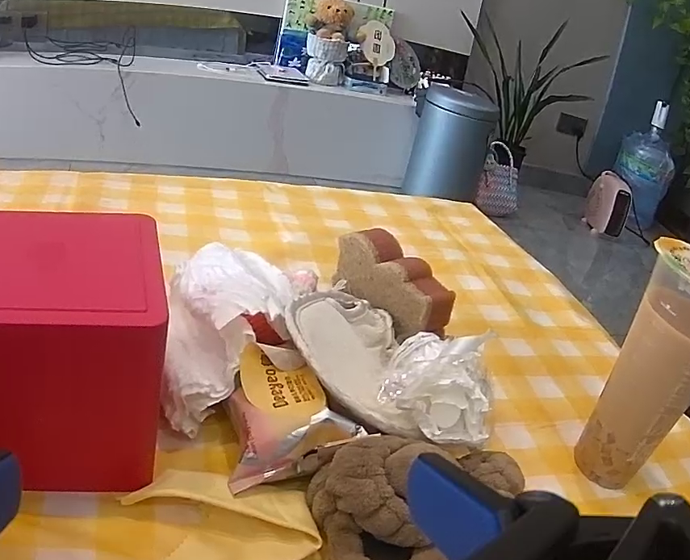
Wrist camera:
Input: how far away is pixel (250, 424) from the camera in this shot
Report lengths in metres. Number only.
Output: 0.320
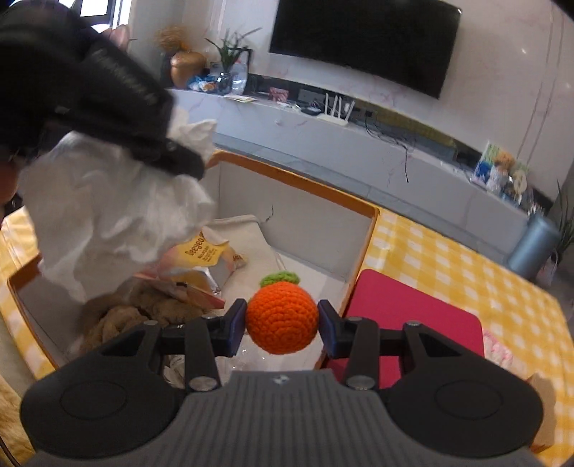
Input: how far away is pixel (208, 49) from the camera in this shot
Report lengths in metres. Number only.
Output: 1.740
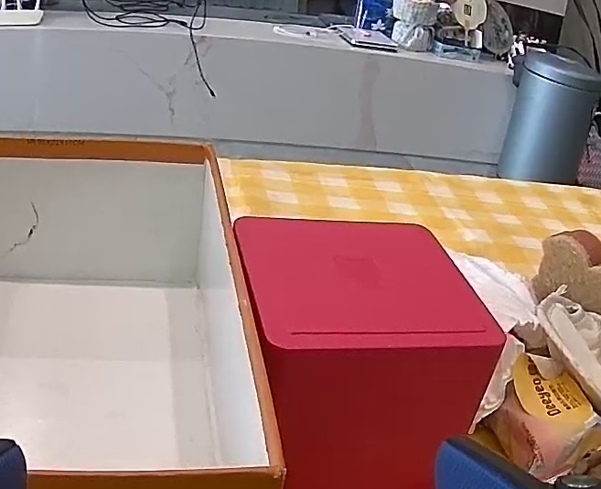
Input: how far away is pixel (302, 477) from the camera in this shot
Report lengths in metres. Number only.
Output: 0.309
